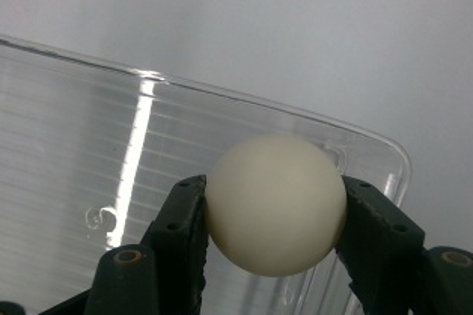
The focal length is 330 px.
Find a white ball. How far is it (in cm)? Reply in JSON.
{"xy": [274, 192], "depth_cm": 8.3}
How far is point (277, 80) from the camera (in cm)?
17.2
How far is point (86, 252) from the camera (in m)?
0.194
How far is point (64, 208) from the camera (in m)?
0.191
